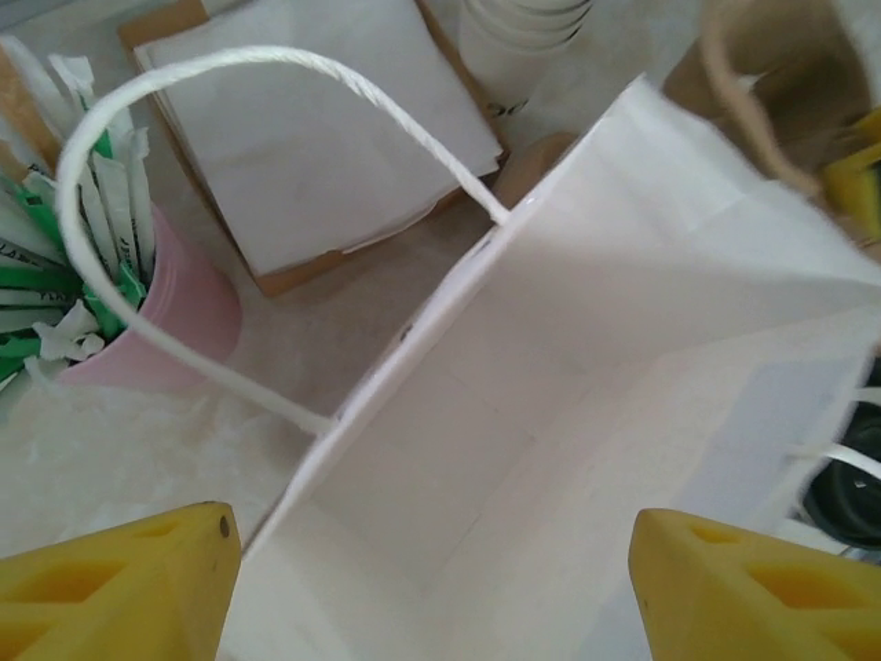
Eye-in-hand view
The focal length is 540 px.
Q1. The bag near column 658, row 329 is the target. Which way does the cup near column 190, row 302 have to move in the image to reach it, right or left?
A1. right

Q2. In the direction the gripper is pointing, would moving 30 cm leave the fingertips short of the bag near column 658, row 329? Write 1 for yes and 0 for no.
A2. 0

